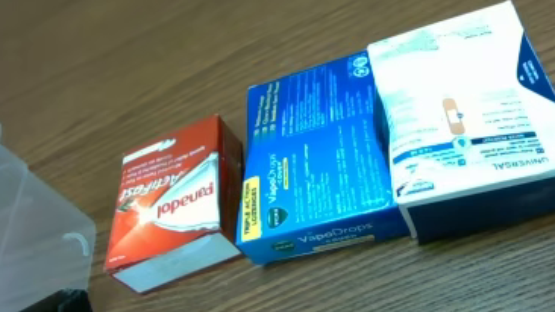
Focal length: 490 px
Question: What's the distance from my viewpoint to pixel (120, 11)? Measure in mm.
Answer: 538 millimeters.

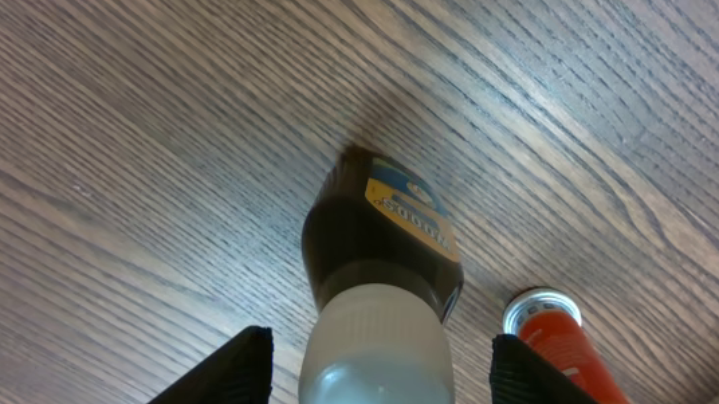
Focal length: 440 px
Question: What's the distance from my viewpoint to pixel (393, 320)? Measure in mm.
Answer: 84 millimeters.

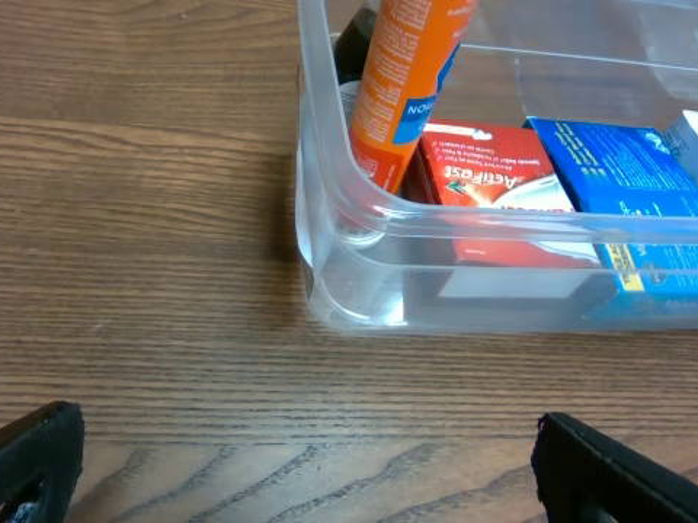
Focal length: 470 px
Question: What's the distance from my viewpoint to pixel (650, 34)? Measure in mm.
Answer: 236 millimeters.

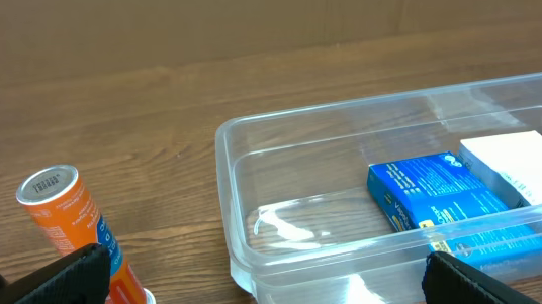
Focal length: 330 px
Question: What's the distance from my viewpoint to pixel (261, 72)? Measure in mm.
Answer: 540 millimeters.

